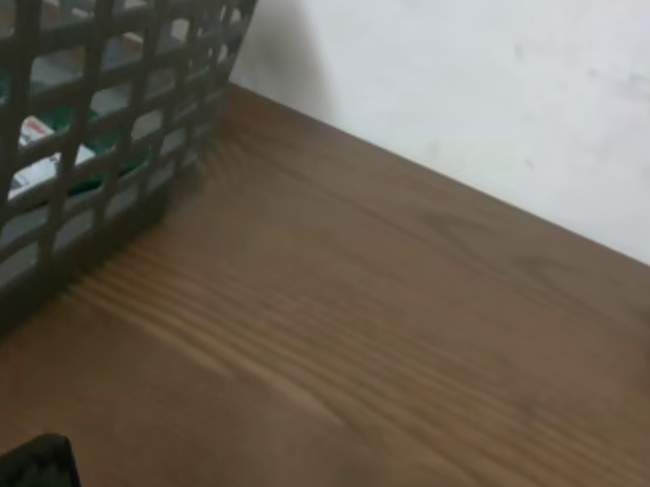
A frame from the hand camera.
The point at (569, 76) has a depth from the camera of 54.8 centimetres.
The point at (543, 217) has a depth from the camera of 61.0 centimetres.
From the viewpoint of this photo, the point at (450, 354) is 39.8 centimetres away.
